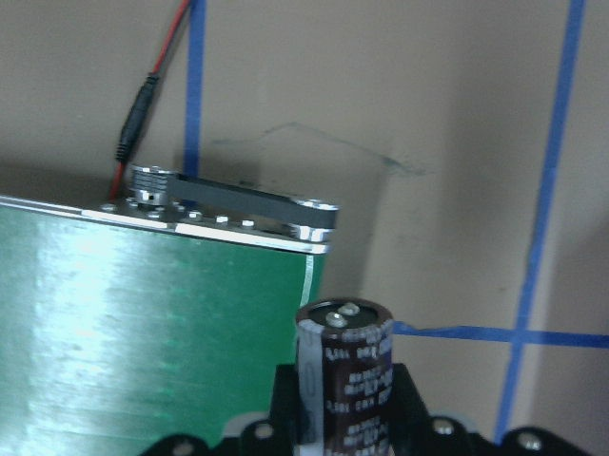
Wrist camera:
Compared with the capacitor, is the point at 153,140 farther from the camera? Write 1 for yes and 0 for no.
1
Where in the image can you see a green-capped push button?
not in frame
